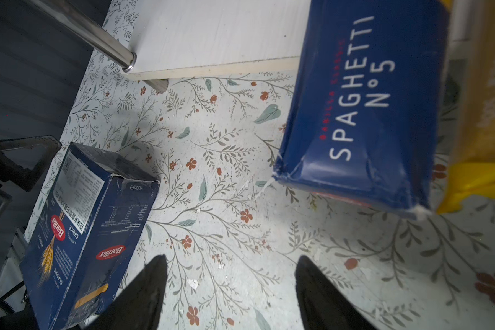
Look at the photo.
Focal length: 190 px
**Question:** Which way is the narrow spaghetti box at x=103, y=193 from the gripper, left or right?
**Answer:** left

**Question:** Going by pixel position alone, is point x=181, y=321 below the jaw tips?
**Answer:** yes

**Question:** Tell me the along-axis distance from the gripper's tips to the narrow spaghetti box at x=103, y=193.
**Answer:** 120 millimeters

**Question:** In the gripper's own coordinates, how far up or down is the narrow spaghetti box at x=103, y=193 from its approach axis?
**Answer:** down by 45 millimeters

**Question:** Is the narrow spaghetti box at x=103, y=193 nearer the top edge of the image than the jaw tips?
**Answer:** yes

